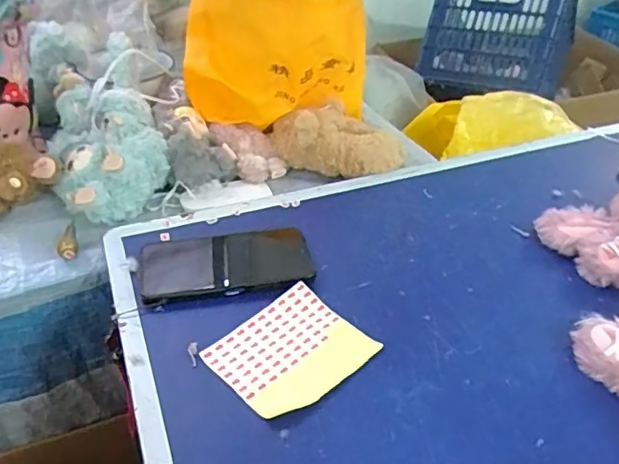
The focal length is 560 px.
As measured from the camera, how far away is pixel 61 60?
2.487 ft

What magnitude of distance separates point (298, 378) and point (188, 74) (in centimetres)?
41.5

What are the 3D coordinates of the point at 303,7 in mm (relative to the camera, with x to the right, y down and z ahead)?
(-7, -246, 612)

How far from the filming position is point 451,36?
149.3 cm

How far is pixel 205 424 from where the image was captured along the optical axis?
16.43 inches

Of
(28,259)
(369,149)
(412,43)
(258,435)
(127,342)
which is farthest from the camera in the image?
(412,43)

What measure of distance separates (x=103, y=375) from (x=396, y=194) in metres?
0.408

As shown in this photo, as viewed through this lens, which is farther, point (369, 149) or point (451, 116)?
point (451, 116)

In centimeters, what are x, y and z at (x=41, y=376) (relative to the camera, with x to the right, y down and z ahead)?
(-30.1, 16.3, 60.9)

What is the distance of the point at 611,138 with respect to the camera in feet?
2.594

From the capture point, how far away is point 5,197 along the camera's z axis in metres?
0.607

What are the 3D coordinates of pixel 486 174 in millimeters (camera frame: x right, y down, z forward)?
(215, -70, 696)

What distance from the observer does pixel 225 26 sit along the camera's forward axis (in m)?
0.645

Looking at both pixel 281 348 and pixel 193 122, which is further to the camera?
pixel 193 122

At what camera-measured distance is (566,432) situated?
1.402 feet

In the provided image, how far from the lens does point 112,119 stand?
661mm

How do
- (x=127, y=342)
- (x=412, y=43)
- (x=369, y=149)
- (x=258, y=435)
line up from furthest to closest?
(x=412, y=43) → (x=369, y=149) → (x=127, y=342) → (x=258, y=435)

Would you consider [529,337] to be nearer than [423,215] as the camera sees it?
Yes

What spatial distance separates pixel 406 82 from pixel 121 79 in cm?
92.4

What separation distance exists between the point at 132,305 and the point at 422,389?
26.0 centimetres

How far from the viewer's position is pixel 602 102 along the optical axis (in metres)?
1.514

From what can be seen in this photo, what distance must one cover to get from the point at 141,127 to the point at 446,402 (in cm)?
45.4

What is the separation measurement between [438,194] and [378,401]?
30.0 cm
